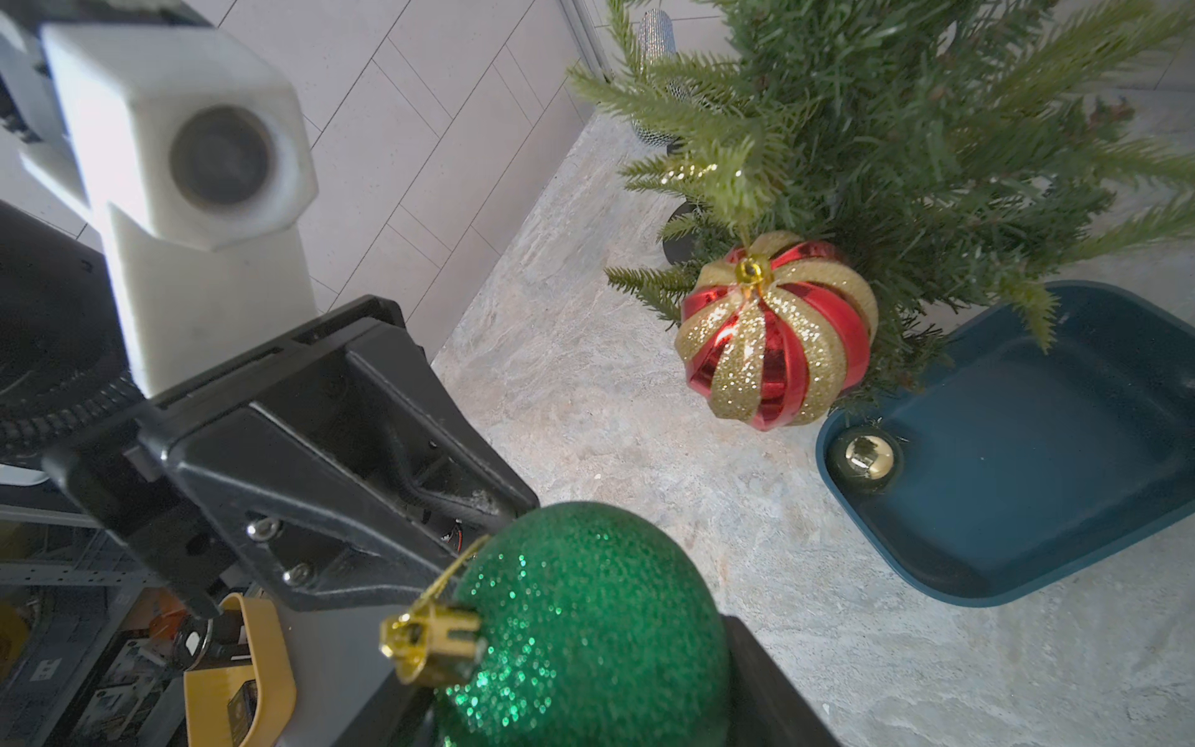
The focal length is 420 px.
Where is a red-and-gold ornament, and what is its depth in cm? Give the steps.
Pixel: (778, 312)
Opposite edges: (712, 262), (835, 398)
Span in the image = √((835 − 712)² + (398 − 262)²) = 183 px
Real span ≈ 6.7 cm
Distance from the camera = focal length × real span ÷ span in the image = 420 × 6.7 ÷ 183 = 15.4 cm
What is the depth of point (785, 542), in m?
0.42
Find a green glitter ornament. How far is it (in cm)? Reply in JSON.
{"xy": [607, 660], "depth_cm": 6.4}
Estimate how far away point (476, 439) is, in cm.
12.9
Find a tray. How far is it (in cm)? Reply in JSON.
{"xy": [1047, 473], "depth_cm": 34.3}
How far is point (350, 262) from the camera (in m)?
0.69
